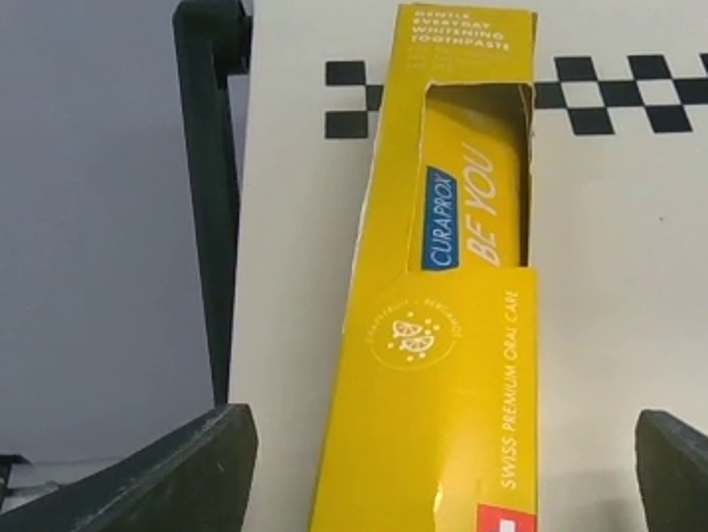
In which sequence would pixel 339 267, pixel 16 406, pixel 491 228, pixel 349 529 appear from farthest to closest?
pixel 16 406
pixel 339 267
pixel 491 228
pixel 349 529

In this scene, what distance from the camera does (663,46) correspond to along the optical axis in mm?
251

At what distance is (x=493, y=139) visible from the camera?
0.192 metres

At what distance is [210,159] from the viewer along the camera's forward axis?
272mm

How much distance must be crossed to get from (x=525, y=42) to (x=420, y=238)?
73mm

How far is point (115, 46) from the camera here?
0.383 meters

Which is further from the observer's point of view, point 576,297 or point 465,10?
point 465,10

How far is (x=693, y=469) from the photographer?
106mm

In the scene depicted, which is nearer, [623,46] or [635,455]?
[635,455]

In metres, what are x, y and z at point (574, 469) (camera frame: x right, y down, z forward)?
(0.046, 0.043, 0.157)

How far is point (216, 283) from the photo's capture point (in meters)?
0.263

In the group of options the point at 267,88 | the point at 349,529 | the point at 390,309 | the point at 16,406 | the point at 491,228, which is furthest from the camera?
the point at 16,406

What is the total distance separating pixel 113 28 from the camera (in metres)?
0.377

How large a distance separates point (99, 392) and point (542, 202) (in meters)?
0.464

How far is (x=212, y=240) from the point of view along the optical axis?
0.885 feet

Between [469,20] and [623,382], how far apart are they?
10.2cm

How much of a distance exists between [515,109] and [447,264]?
6.8cm

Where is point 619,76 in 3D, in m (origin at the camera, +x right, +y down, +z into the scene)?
(0.085, -0.060, 0.243)

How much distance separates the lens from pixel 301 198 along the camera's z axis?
214 mm

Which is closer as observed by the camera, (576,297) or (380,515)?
(380,515)

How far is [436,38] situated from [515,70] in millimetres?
23

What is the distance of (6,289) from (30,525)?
45.0 cm

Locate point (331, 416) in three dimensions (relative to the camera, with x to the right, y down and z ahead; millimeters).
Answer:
(-4, 25, 127)
